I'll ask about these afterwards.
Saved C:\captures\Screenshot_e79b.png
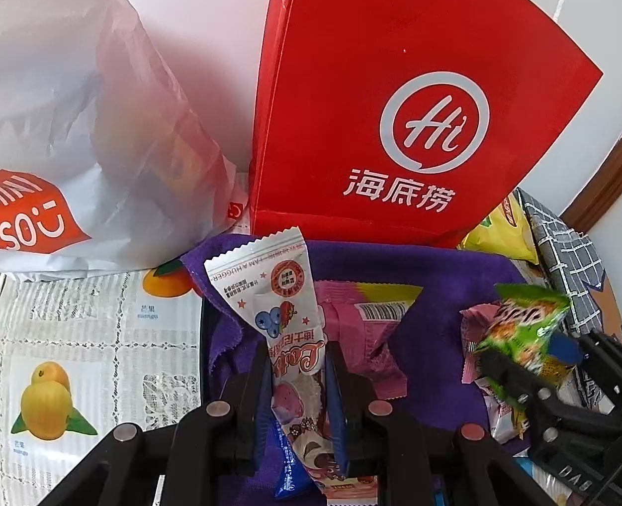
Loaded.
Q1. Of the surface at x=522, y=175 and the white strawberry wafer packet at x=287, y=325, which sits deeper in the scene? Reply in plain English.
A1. The surface at x=522, y=175 is deeper.

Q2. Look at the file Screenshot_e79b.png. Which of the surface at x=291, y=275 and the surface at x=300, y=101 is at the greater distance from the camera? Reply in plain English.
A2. The surface at x=300, y=101, by depth.

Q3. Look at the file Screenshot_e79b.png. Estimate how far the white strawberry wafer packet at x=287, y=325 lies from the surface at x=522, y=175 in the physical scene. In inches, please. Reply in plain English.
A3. About 9.7 in, straight-line.

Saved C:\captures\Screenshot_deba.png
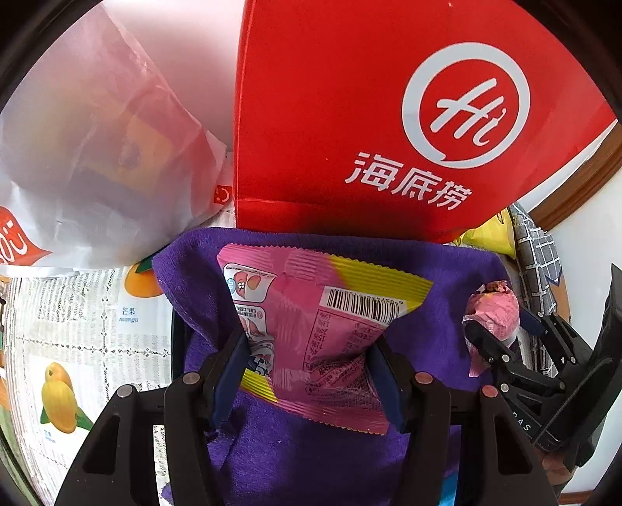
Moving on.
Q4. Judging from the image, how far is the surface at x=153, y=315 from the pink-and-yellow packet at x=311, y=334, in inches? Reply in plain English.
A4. Around 5.0 in.

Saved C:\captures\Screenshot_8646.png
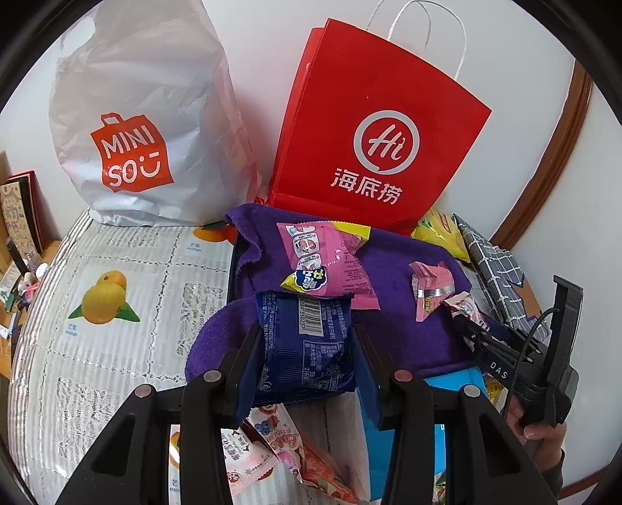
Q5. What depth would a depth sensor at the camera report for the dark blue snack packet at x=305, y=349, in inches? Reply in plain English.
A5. Roughly 4.3 in.

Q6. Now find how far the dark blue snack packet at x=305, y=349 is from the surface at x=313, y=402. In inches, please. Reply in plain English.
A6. Roughly 4.1 in.

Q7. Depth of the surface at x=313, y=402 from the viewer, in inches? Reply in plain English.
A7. About 7.1 in from the camera.

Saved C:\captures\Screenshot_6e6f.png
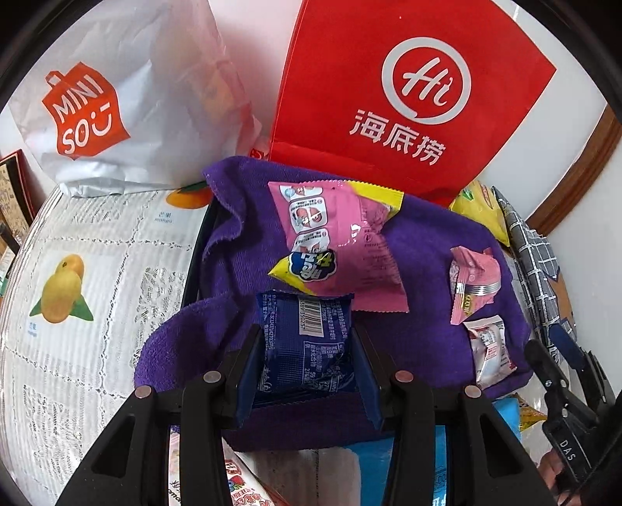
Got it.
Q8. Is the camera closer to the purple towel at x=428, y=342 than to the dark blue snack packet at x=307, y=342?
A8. no

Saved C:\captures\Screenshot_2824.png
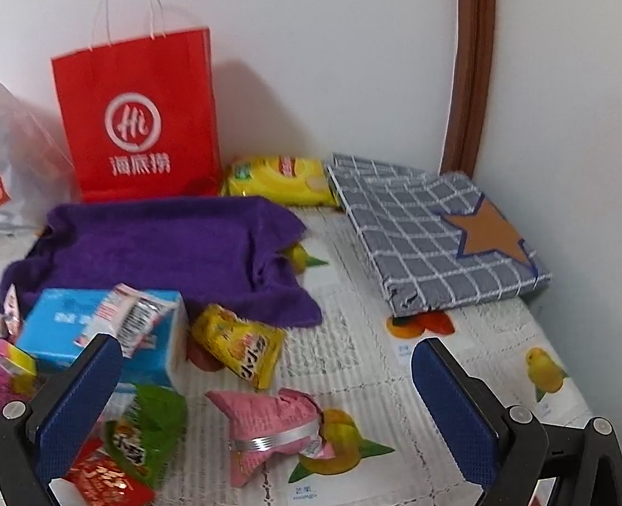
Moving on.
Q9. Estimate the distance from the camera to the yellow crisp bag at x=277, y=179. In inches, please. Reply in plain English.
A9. Roughly 20.4 in from the viewpoint.

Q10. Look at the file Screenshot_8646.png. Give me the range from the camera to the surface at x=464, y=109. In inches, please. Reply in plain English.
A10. 7.5 in or so.

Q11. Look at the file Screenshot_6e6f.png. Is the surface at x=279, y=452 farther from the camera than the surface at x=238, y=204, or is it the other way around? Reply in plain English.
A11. The surface at x=238, y=204, I'd say.

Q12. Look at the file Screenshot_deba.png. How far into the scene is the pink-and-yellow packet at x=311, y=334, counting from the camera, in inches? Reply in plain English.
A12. 3.6 in or so.

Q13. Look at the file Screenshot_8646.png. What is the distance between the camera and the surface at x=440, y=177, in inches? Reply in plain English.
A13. It's about 10.7 in away.

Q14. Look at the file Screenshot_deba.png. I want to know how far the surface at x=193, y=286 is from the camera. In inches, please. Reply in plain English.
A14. About 5.2 in.

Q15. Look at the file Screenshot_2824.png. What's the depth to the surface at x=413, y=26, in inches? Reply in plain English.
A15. It's 19.8 in away.

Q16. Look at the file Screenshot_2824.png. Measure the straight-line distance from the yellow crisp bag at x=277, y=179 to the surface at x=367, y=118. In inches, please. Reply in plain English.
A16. approx 8.7 in

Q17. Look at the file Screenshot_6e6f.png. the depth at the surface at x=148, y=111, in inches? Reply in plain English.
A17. It's about 4.4 in away.

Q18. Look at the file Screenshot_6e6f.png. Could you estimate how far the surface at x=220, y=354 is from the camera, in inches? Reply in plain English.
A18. That's 5.2 in.

